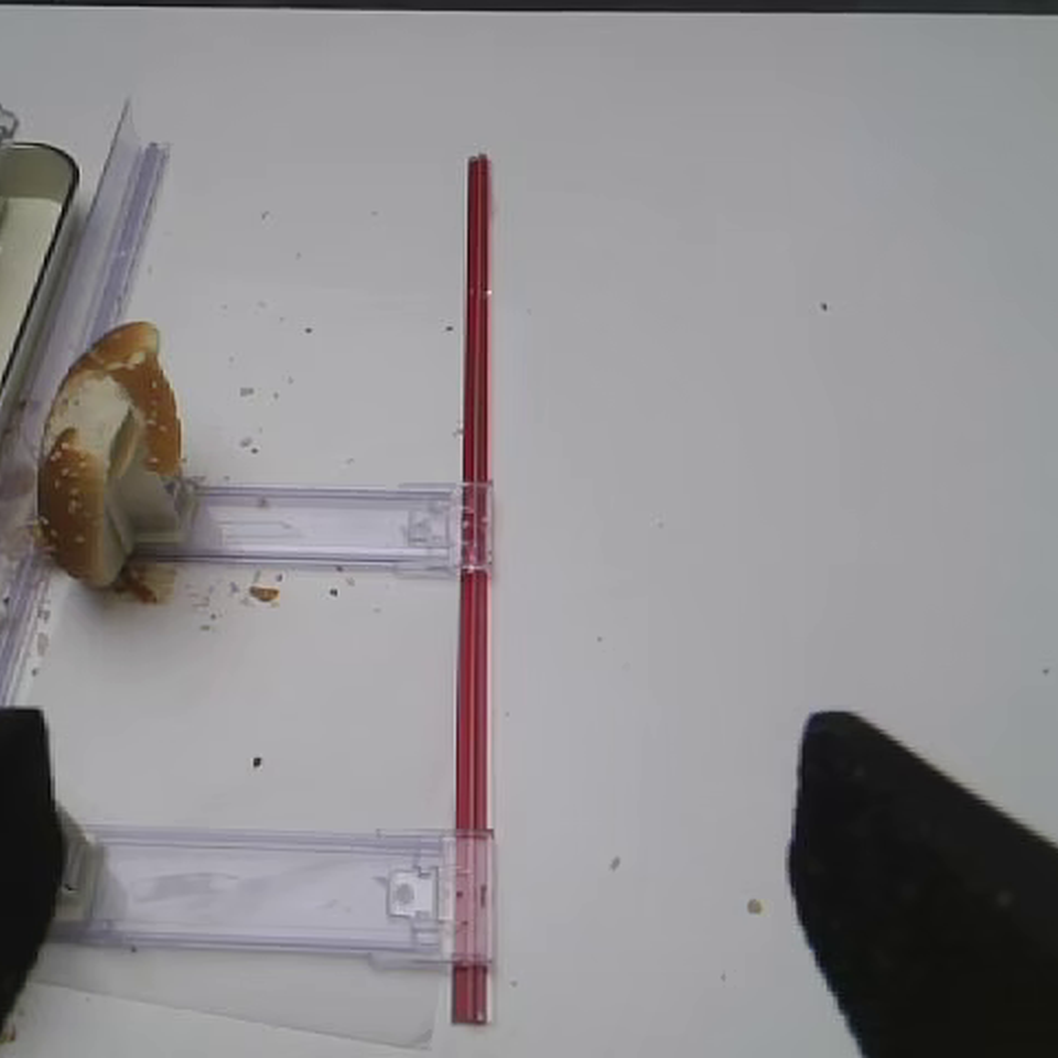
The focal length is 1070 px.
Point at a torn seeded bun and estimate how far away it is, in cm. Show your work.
Location: (115, 424)
Edges: (70, 571), (152, 326)
Span in the image = sqrt((152 - 70)**2 + (571 - 326)**2) = 258 px
Actual span ~ 8.6 cm
Distance = focal length * actual span / span in the image = 1070 * 8.6 / 258 = 35.7 cm
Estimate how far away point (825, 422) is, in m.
0.443
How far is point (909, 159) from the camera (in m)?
0.544
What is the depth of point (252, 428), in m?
0.442
